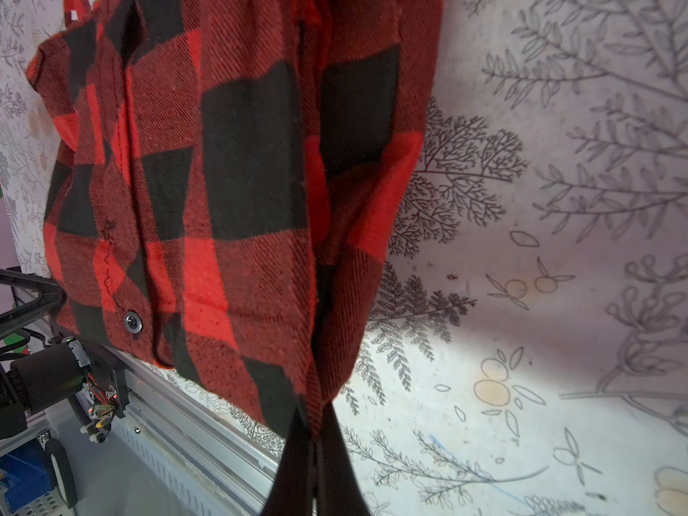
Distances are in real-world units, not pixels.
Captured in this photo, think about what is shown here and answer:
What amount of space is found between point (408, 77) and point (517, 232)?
2.53 inches

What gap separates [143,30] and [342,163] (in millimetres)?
101

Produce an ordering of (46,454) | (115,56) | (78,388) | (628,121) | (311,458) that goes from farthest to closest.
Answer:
(46,454), (78,388), (115,56), (628,121), (311,458)

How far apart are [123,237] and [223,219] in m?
0.105

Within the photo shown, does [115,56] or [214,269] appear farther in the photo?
[115,56]

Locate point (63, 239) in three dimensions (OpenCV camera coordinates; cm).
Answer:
(-18.3, -1.1, 17.1)

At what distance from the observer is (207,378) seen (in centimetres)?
10.1

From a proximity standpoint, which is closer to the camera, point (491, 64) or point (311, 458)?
point (311, 458)

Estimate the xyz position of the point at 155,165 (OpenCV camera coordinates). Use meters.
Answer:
(-0.086, -0.039, 0.123)

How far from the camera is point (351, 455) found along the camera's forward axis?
0.172 m

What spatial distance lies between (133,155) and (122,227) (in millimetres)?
38

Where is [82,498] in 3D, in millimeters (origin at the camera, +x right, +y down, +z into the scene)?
(-498, 429, 511)

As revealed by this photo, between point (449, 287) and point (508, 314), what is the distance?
0.88 inches

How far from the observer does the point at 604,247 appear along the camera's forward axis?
102 millimetres

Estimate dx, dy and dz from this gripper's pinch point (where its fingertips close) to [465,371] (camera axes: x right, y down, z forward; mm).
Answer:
(62, -3, 37)

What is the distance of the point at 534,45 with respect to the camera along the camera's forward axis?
3.85 inches

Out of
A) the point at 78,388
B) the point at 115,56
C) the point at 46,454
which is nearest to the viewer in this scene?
the point at 115,56

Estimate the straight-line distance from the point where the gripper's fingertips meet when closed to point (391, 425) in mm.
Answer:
77

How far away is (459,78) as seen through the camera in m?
0.108

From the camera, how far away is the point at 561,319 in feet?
0.366

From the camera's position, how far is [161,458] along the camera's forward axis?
0.298 metres

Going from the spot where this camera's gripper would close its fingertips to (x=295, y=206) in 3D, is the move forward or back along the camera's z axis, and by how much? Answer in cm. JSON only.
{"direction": "back", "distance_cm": 2.0}

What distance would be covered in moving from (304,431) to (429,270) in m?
0.079

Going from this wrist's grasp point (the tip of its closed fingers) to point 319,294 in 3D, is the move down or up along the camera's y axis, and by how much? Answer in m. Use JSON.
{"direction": "up", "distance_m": 0.037}

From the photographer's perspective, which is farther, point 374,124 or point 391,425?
point 391,425

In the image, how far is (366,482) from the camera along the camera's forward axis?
17.2 centimetres

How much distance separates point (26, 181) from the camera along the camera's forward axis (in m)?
0.347
